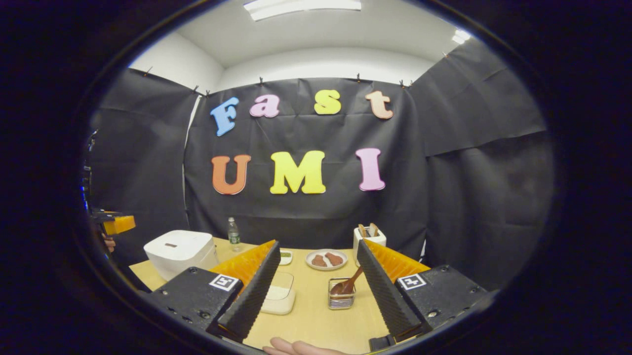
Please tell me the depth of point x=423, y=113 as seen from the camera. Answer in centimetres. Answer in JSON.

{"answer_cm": 90.2}

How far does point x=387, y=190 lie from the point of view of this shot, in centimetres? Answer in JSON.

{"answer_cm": 94.8}

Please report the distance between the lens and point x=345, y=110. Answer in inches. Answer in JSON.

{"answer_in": 40.7}

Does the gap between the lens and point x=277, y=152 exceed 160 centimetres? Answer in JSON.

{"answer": false}

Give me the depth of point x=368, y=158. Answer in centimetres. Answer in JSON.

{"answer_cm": 96.7}

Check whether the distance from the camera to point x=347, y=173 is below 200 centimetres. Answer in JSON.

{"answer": true}

